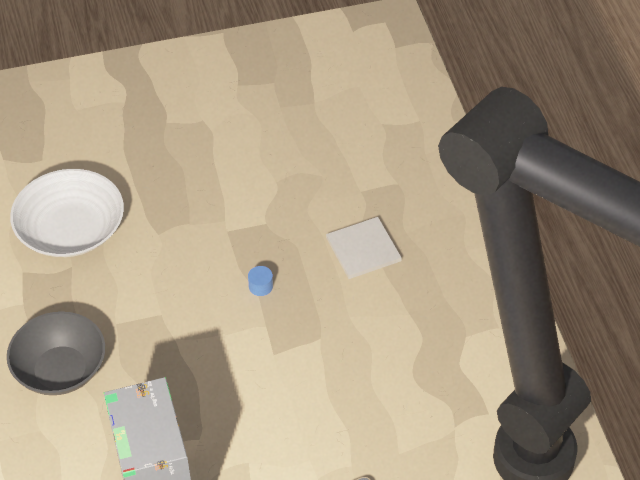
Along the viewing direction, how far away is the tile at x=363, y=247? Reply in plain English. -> Looks like 1.86 m.
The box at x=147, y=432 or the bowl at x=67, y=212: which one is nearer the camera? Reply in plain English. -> The box is nearer.
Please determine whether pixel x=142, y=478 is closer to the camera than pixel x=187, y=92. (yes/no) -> yes
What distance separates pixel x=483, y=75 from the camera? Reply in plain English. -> Around 2.98 m.
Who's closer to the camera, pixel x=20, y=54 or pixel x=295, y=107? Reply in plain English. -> Pixel x=295, y=107, it seems.
